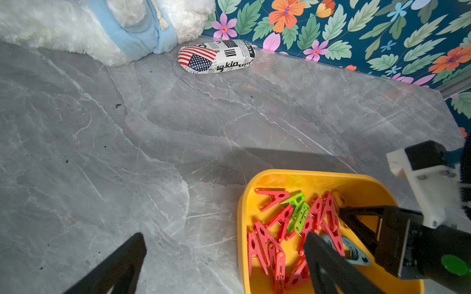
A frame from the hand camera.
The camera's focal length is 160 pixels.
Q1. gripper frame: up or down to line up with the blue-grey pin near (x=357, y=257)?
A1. down

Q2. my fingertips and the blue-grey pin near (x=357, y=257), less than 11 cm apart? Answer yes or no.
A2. no

